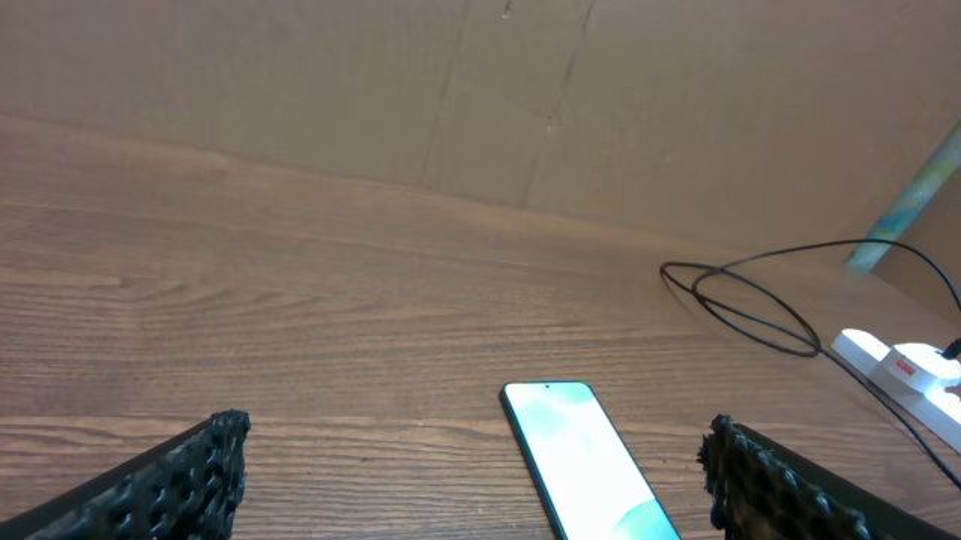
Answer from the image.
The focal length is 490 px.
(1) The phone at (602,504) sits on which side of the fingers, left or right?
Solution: Right.
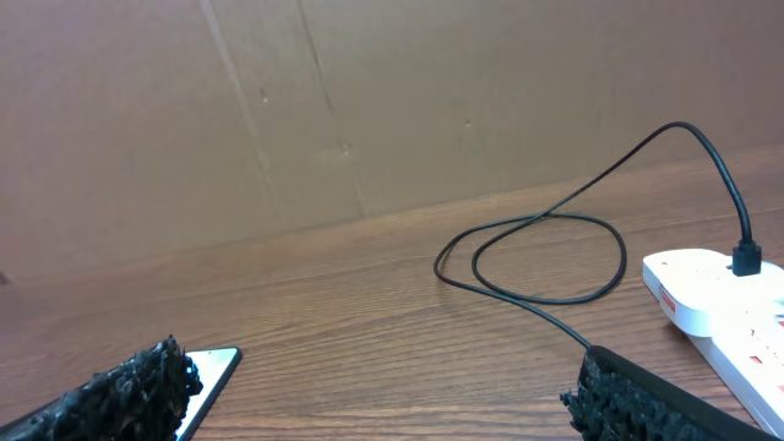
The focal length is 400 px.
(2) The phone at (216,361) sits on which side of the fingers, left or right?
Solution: Left.
